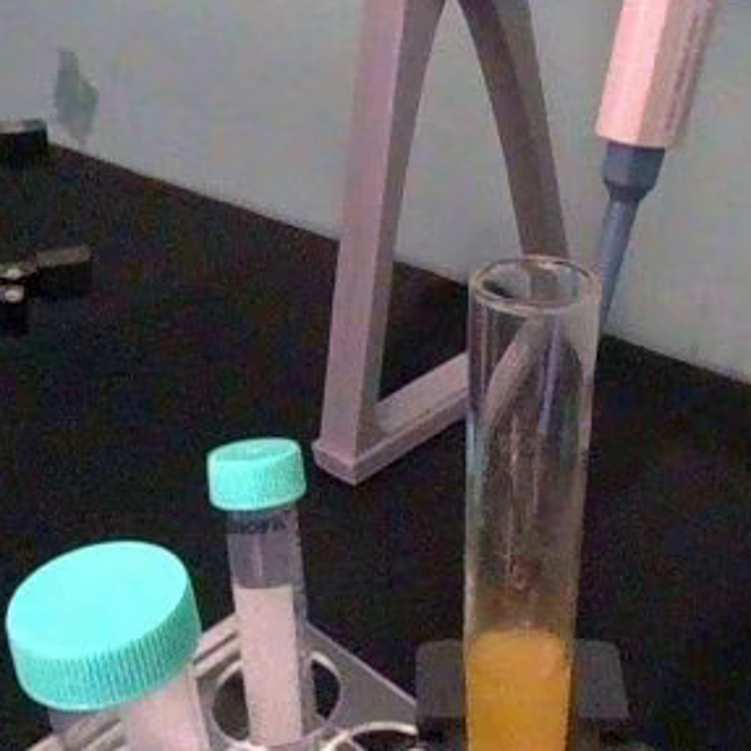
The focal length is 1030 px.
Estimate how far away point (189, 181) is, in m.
0.75
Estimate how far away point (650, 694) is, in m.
0.33
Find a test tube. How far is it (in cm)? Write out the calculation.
Position in the image: (257, 482)
Edges: (251, 439), (294, 742)
Apparent span = sqrt((294 - 251)^2 + (742 - 439)^2) = 306 px
True span: about 7.4 cm
Distance = focal length * true span / apparent span = 1030 * 7.4 / 306 = 24.9 cm
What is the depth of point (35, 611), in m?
0.19
